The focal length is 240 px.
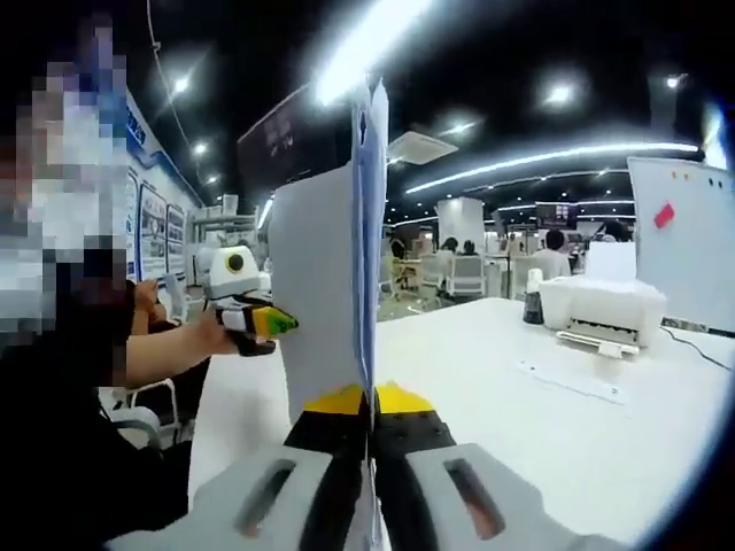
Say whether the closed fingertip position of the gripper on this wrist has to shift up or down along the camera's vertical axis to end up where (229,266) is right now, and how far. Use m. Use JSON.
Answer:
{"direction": "up", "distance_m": 0.071}

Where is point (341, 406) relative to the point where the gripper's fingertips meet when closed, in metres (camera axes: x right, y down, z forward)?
(-0.022, -0.002, -0.038)

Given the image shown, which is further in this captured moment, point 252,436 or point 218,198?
point 218,198

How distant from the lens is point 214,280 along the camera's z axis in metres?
0.260

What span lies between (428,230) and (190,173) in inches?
203.40

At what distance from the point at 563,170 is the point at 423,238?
3.620 m

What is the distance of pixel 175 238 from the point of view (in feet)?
9.468

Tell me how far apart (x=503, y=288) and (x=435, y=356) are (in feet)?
11.460

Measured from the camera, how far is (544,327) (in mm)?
588

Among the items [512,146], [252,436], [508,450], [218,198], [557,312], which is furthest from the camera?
[218,198]

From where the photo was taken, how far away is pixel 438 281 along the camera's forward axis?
3.686 m

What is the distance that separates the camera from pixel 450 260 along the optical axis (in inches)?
128.91

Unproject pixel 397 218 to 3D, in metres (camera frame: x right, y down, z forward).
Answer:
(0.668, -1.363, 5.330)

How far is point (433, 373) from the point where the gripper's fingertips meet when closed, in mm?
353

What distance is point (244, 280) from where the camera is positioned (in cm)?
28.8

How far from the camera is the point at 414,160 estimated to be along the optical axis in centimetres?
350.4

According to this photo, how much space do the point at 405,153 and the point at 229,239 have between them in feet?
12.235

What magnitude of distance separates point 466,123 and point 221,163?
4.016m

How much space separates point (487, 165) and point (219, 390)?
4.795 metres

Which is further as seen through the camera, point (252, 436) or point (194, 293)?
point (194, 293)

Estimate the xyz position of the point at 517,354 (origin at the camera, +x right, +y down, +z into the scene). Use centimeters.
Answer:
(34.3, 17.4, 46.2)

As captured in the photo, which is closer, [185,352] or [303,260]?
[303,260]

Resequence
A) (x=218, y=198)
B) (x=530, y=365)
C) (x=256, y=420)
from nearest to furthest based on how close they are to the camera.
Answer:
1. (x=256, y=420)
2. (x=530, y=365)
3. (x=218, y=198)

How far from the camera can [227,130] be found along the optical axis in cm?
249.7

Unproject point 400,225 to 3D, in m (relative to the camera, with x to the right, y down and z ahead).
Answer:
(0.718, -1.203, 5.334)

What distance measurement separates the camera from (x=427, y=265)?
4.047 m

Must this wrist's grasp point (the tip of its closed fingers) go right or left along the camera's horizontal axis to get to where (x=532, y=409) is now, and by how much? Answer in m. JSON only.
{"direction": "right", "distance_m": 0.239}
